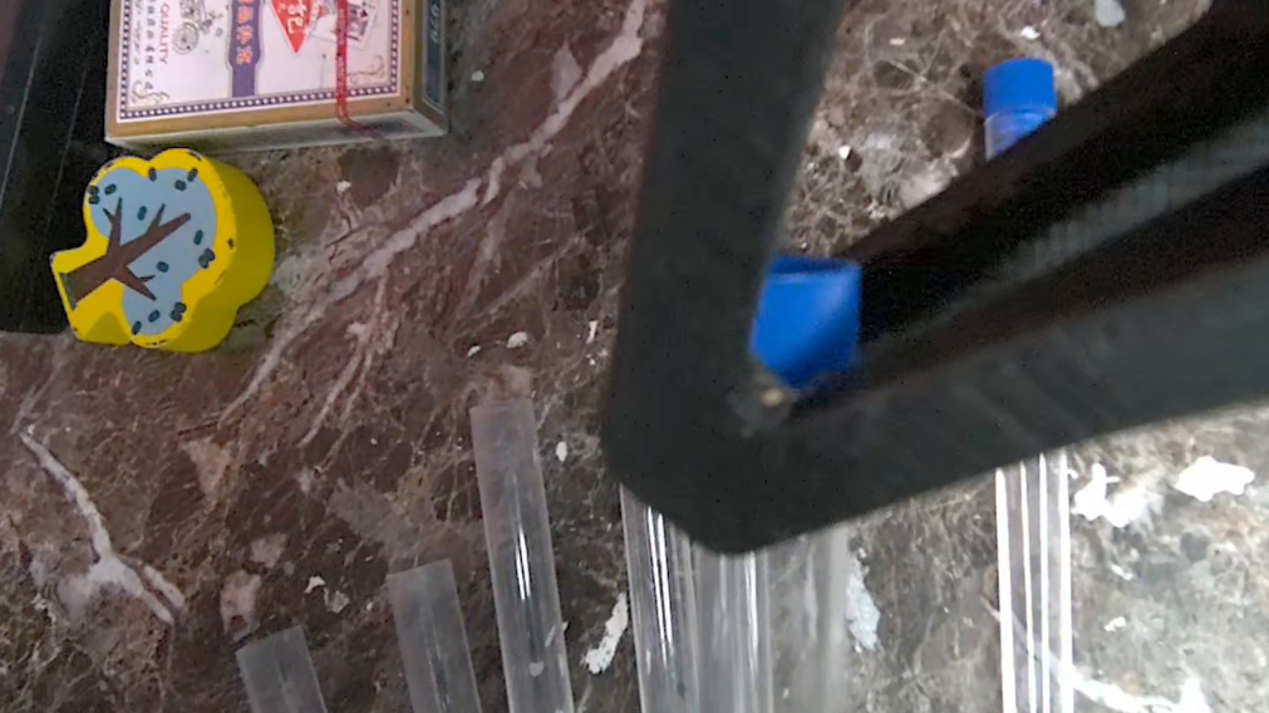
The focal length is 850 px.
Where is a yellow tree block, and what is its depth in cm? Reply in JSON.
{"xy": [172, 265], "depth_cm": 21.9}
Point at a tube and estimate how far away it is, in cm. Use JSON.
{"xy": [281, 683], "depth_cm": 21.4}
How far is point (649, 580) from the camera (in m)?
0.203
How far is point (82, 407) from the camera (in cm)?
23.8
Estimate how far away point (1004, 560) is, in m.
0.191
